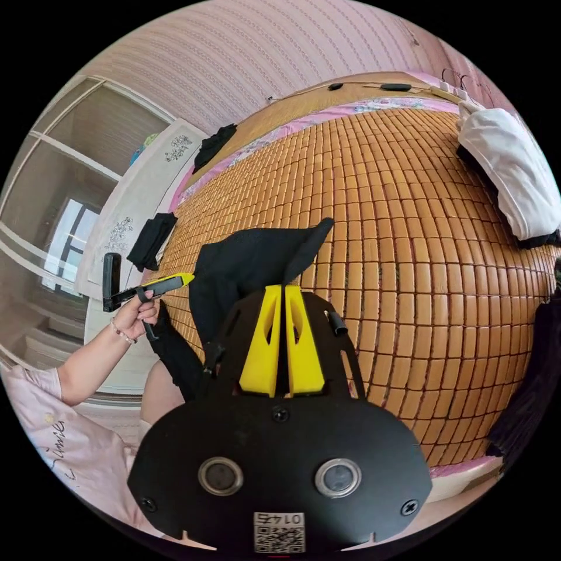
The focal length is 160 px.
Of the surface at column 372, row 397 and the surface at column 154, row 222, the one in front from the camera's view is the surface at column 372, row 397.
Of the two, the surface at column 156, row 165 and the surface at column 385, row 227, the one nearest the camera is the surface at column 385, row 227.
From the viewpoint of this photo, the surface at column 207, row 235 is twenty-five inches away.
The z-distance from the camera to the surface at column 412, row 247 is nine inches.
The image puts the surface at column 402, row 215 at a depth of ten inches.
